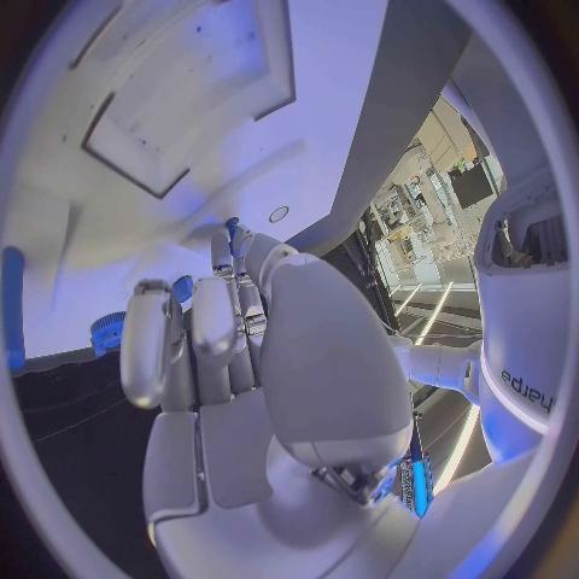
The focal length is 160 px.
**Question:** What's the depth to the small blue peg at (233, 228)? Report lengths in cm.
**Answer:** 12.4 cm

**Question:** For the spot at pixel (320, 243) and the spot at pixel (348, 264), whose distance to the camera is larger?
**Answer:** The spot at pixel (348, 264)

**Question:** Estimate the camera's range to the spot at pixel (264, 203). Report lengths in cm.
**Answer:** 13.5 cm

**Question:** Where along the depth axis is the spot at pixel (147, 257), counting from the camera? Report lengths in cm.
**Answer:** 10.1 cm

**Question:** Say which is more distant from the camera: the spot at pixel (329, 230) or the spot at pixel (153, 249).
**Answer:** The spot at pixel (329, 230)

